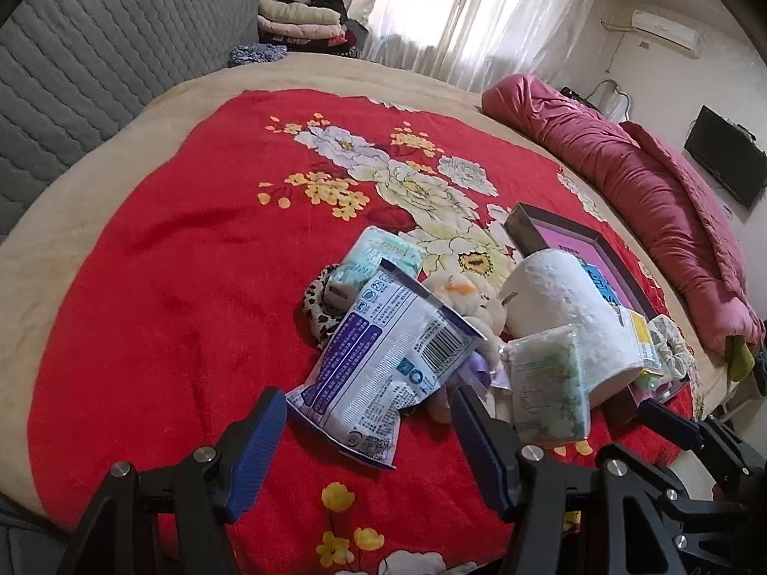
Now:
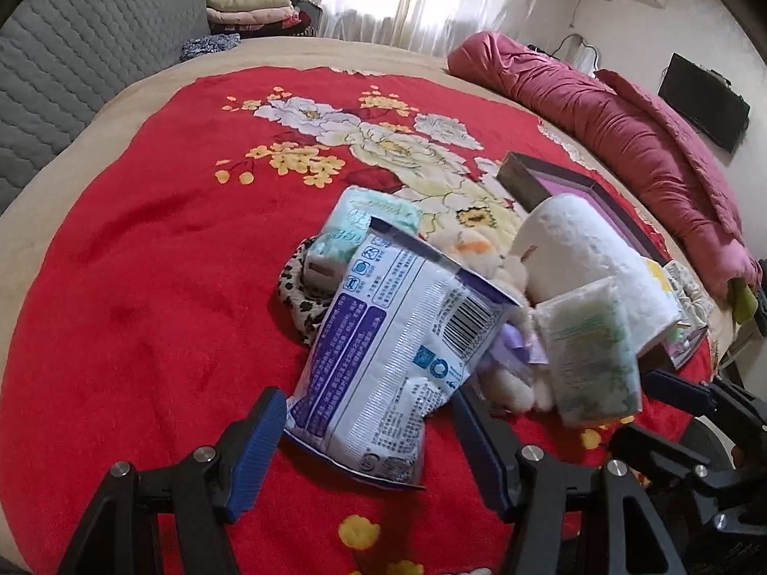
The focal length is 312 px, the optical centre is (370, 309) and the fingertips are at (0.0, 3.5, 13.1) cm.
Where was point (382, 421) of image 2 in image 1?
[368, 408]
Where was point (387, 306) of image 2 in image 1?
[383, 326]
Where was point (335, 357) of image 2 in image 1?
[341, 357]
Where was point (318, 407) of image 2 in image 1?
[323, 391]
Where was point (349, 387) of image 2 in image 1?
[347, 380]
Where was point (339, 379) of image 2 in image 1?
[341, 373]
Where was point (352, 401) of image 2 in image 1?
[348, 391]
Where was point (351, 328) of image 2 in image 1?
[355, 338]
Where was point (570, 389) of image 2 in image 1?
[526, 413]
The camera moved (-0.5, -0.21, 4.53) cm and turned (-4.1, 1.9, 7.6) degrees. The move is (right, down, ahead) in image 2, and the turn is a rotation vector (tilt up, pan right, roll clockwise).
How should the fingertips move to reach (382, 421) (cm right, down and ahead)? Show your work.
Same point in image 1: (368, 408)
Lens distortion: small
With the camera's turn undone = (368, 408) rotated by (4.1, -1.9, -7.6) degrees = (369, 384)
Shift in y = 384 - 421 = -37 px
Pixels from centre = 384 - 309 = 75 px
Depth = (focal length × move down - pixels from centre × move ahead) / shift = (312 × (-0.21) - 75 × 4.53) / (-37) = (-65.52 - 339.75) / (-37) = -405.27 / (-37) = 11.0 cm
Right of the camera ≈ 0.4 cm
Down from the camera ≈ 4.1 cm
Offset = (right, down, depth) - fingertips = (0.4, 4.1, 11.0) - (0.0, 3.5, 13.1) = (0.4, 0.6, -2.1) cm
Between the fingers? yes
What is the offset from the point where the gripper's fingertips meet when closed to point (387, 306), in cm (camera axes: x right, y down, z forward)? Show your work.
Same point in image 1: (383, 326)
Lens distortion: small
With the camera's turn undone = (383, 326) rotated by (4.1, -1.9, -7.6) degrees = (373, 303)
Shift in x = 373 - 387 = -14 px
Pixels from centre = 373 - 370 = 3 px
Depth = (focal length × move right - pixels from centre × move ahead) / shift = (312 × (-0.5) - 3 × 4.53) / (-14) = (-156 - 13.59) / (-14) = -169.59 / (-14) = 12.1 cm
Right of the camera = (x - centre x) × depth / focal length = (387 - 370) × 12.1 / 312 = 0.7 cm
Down from the camera = (y - centre y) × depth / focal length = (306 - 309) × 12.1 / 312 = -0.1 cm
Offset = (right, down, depth) - fingertips = (0.7, -0.1, 12.1) - (0.0, 3.5, 13.1) = (0.7, -3.6, -1.0) cm
Between the fingers? no
